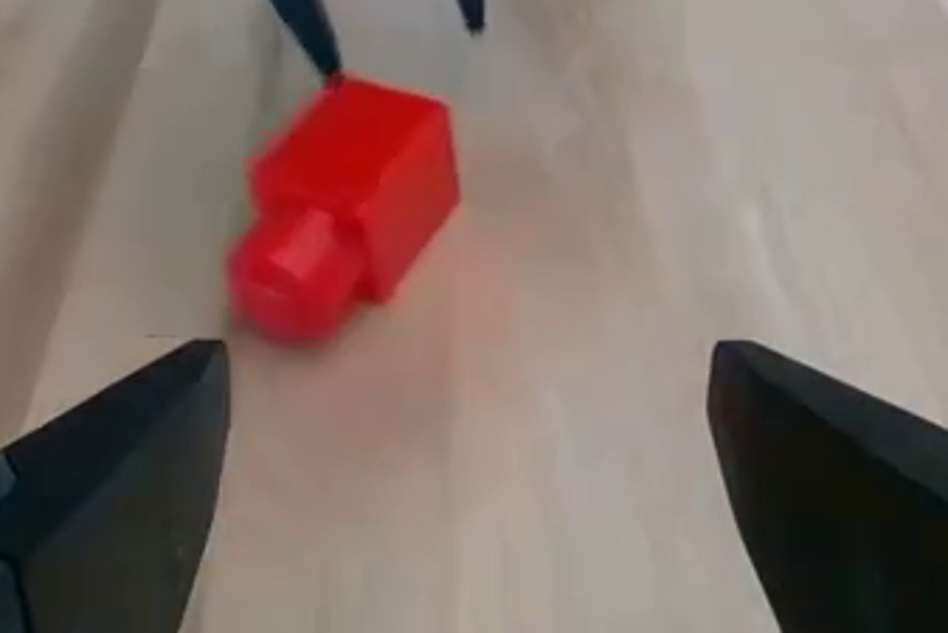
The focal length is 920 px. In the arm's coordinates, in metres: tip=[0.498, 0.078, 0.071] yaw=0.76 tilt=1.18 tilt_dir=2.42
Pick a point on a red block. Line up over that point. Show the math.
Red block: at (353, 181)
Spot straight below the gripper: (529, 619)
Offset right in the image ≈ -0.025 m
Offset up in the image ≈ 0.078 m
Image right, in the arm's axes = (cos(yaw), sin(yaw)) = (cos(0.76), sin(0.76)) = (0.725, 0.689)
Image up, in the arm's axes = (-sin(yaw), cos(yaw)) = (-0.689, 0.725)
Move = offset right × image right + offset up × image up = -0.025 × (0.725, 0.689) + 0.078 × (-0.689, 0.725) = (-0.072, 0.039) m
Goal = tip + move = (0.498, 0.078) + (-0.072, 0.039) = (0.426, 0.117) m
Distance to move = √((-0.072)² + 0.039²) = 0.082 m
Lined up already (within 0.02 m)? 0.082 ≥ 0.02, so no
